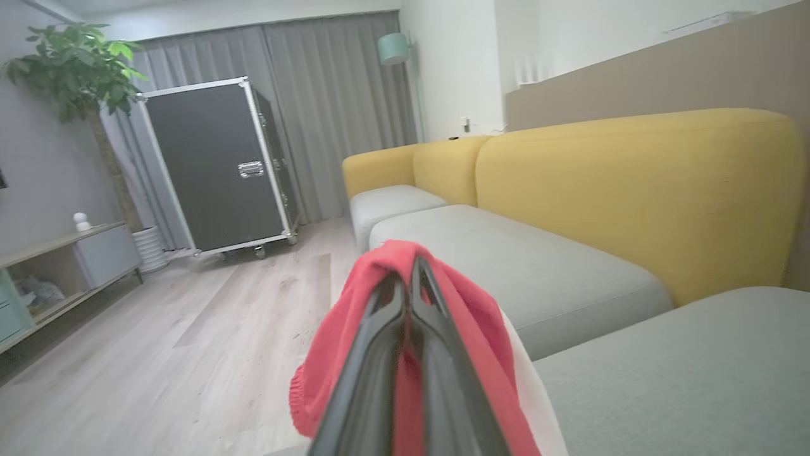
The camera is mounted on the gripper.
[INFO] width of the black wheeled case in scene (m): 0.74
[INFO] the black wheeled case measured length (m): 1.15
